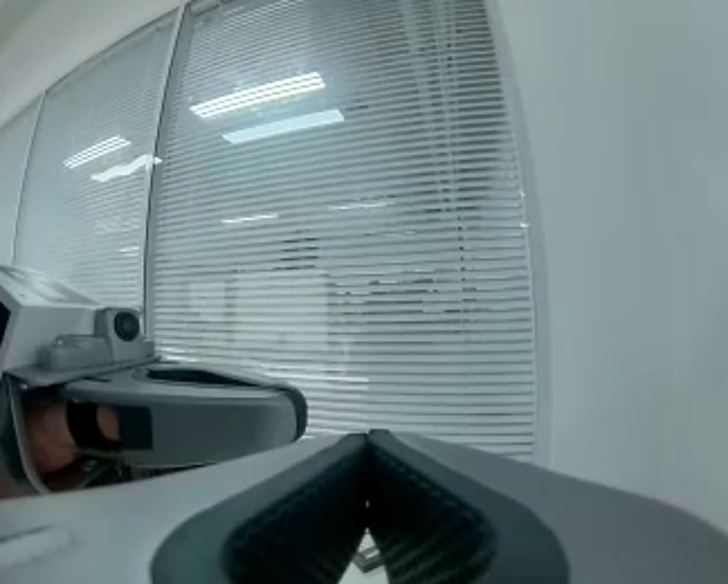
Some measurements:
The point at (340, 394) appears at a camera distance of 81.8cm.
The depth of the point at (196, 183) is 94.7cm.
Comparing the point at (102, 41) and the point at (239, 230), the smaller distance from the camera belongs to the point at (239, 230).
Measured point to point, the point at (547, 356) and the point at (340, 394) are 48.1cm apart.
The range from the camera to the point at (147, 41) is 105.0cm.
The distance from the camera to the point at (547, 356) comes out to 67.5cm.
